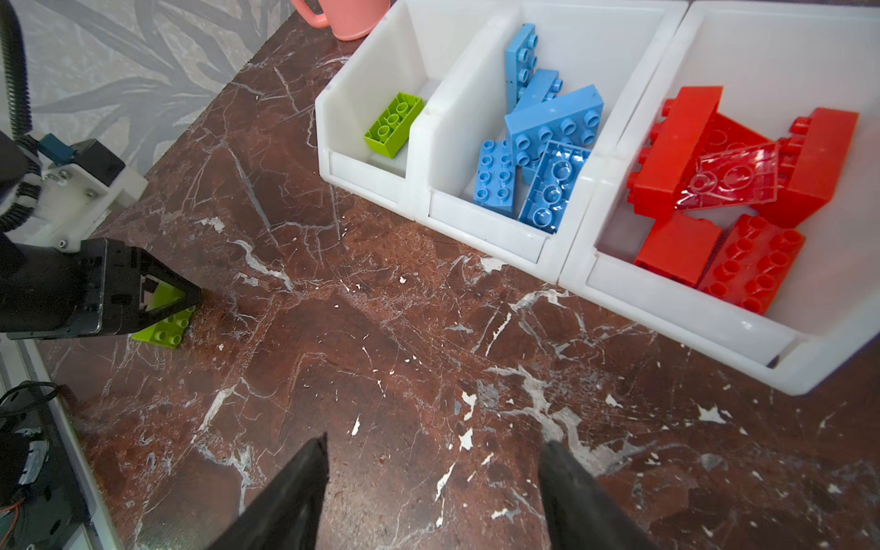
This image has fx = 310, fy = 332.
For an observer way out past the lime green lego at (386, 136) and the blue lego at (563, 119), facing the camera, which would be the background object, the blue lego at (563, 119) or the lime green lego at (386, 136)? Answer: the blue lego
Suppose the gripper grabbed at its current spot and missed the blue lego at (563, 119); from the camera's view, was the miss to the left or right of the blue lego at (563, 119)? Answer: left
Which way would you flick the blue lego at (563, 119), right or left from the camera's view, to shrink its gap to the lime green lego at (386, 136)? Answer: left
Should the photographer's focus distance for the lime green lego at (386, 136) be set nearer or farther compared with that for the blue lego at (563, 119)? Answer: farther
